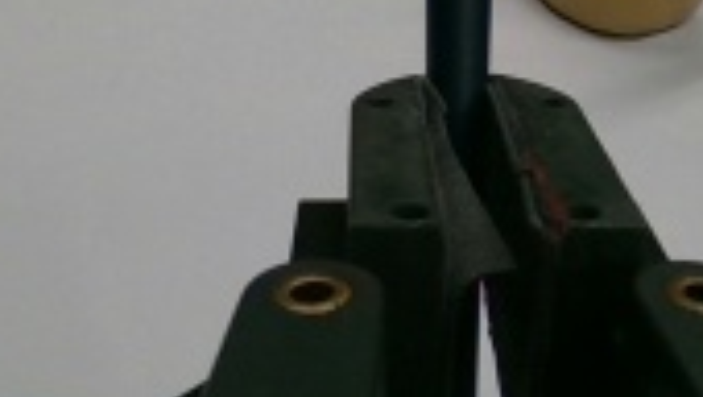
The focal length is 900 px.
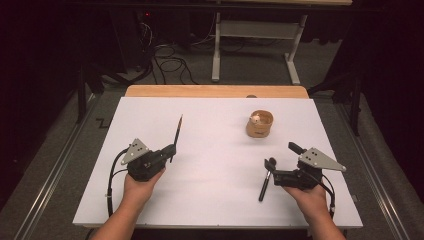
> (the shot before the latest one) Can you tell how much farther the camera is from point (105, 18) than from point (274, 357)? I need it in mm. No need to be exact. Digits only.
260
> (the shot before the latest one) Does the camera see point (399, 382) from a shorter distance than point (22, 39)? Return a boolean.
true
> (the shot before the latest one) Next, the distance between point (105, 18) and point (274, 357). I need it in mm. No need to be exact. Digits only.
285
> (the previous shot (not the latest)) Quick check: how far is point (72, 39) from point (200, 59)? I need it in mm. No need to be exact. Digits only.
45
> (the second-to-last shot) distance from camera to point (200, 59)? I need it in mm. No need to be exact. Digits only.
314
